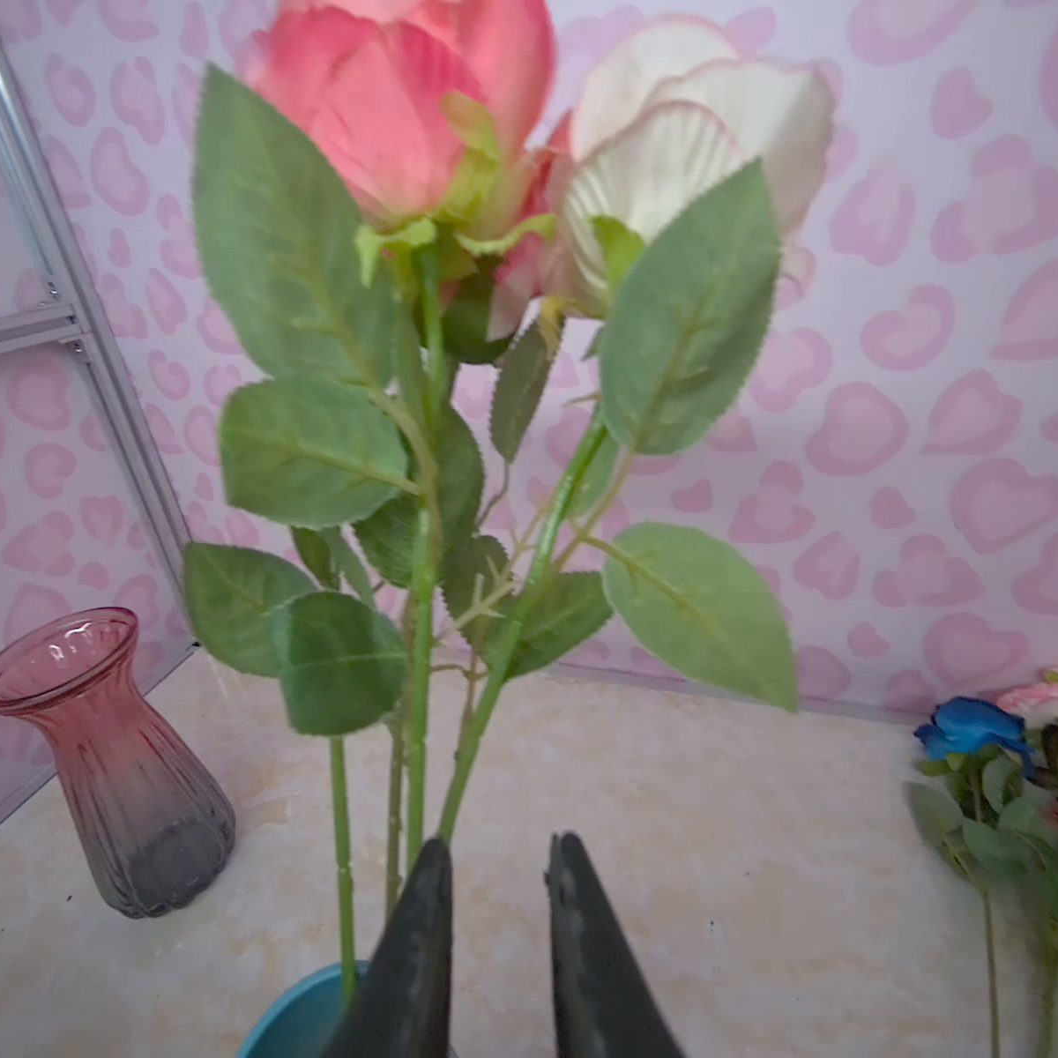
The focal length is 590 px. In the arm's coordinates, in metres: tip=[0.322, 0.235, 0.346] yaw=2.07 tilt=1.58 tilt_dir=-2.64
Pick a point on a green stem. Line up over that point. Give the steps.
Green stem: at (505, 641)
Spot straight below the gripper: below the picture
Gap right in the picture ≈ 0.002 m
Gap up in the picture ≈ 0.075 m
Picture right, in the arm's axes = (cos(yaw), sin(yaw)) = (cos(2.07), sin(2.07)) = (-0.479, 0.878)
Picture up, in the arm's axes = (-sin(yaw), cos(yaw)) = (-0.878, -0.479)
Move = gap right · picture right + gap up · picture up = 0.002 · (-0.479, 0.878) + 0.075 · (-0.878, -0.479) = (-0.067, -0.034) m
Target = tip + move = (0.322, 0.235) + (-0.067, -0.034) = (0.255, 0.201) m
Distance to move = √((-0.067)² + (-0.034)²) = 0.075 m
Already lined up (within 0.02 m)? 0.075 ≥ 0.02, so no
